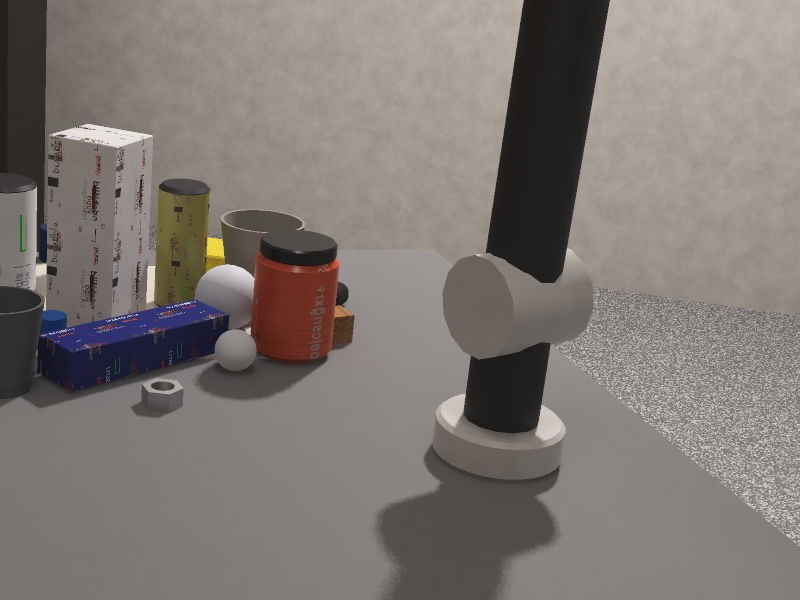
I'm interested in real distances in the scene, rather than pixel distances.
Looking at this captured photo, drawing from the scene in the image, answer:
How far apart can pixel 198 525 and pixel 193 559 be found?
47 millimetres

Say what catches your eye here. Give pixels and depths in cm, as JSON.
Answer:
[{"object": "nut", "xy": [162, 394], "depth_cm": 109.1}]

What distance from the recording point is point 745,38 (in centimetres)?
400.1

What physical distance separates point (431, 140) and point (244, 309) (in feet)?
9.961

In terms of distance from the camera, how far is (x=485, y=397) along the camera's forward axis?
3.414ft

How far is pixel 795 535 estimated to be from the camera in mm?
2748

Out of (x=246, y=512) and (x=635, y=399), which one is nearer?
(x=246, y=512)

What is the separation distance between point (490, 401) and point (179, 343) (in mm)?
323

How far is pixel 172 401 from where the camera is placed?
1097 mm

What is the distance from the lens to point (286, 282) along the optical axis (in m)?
1.193

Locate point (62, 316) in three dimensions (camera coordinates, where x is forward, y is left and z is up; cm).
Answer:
(118.5, 31.9, -1.6)

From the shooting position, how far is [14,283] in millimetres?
1297

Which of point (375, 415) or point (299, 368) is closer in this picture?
point (375, 415)

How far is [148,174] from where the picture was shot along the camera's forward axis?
1.225 meters

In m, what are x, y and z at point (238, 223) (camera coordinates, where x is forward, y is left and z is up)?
(1.392, 0.179, 0.085)

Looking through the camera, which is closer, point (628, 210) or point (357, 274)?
point (357, 274)

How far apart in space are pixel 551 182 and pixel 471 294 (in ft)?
0.372

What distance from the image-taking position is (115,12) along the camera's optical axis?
4.245m
